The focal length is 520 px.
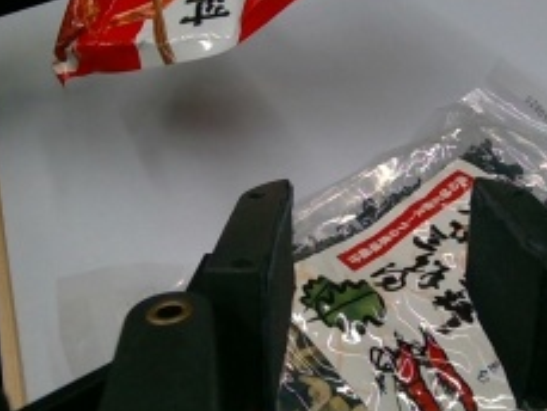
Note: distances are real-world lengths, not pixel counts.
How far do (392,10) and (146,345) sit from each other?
0.39 metres

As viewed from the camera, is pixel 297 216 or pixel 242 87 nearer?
pixel 297 216

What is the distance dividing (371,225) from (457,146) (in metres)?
0.07

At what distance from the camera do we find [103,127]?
35.5 cm

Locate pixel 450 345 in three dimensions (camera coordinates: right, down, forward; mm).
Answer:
(66, 52, 187)

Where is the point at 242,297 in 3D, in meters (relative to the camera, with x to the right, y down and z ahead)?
(-0.004, 0.013, 0.074)

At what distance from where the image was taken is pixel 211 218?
0.934 ft

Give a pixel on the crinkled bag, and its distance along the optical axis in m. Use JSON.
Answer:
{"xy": [407, 292], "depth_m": 0.206}

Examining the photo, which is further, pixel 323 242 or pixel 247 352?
pixel 323 242

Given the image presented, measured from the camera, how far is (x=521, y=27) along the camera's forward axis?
0.35m

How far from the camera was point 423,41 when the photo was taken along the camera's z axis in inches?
14.24

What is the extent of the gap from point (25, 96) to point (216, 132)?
0.16 metres

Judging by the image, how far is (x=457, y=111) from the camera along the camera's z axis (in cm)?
29.8

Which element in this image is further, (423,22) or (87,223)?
(423,22)

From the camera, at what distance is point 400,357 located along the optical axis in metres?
0.19

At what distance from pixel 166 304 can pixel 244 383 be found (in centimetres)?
1.6

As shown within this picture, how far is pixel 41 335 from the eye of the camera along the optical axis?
0.26 metres

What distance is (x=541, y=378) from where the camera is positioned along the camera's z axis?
0.07 meters
